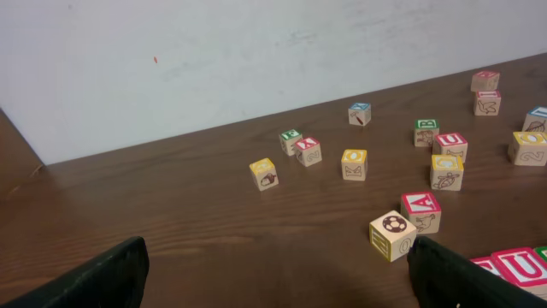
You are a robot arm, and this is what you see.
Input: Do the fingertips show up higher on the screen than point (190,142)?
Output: No.
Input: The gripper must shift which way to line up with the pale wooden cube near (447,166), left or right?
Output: Right, I think.
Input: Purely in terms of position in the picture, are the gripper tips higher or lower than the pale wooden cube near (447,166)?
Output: The gripper tips are lower in the picture.
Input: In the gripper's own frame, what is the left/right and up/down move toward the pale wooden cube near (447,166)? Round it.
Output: It's 0.20 metres right and 0.08 metres down.
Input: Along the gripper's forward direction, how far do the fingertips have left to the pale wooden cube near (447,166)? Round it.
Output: Something like 0.20 metres.
